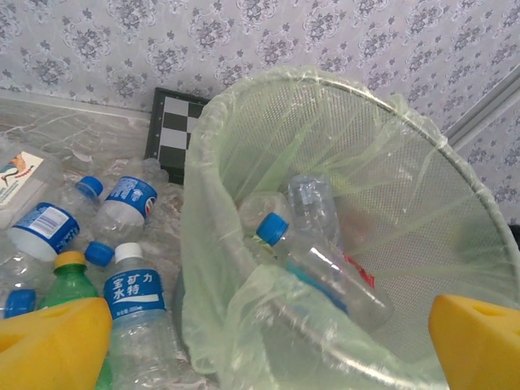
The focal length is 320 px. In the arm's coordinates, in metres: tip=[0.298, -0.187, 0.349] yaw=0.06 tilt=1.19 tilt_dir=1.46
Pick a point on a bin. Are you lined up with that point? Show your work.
Bin: at (325, 86)
Where the gripper would land if it went straight down: (212, 362)
Gap right in the image ≈ 0.079 m
Gap up in the image ≈ 0.244 m
Image right, in the arm's axes = (cos(yaw), sin(yaw)) = (cos(0.06), sin(0.06)) = (0.998, 0.060)
Image up, in the arm's axes = (-sin(yaw), cos(yaw)) = (-0.060, 0.998)
Move = gap right × image right + gap up × image up = 0.079 × (0.998, 0.060) + 0.244 × (-0.060, 0.998) = (0.064, 0.248) m
Target = tip + move = (0.298, -0.187) + (0.064, 0.248) = (0.362, 0.061) m
Length of the move = √(0.064² + 0.248²) = 0.256 m
Lined up (within 0.02 m)? 0.256 ≥ 0.02, so no
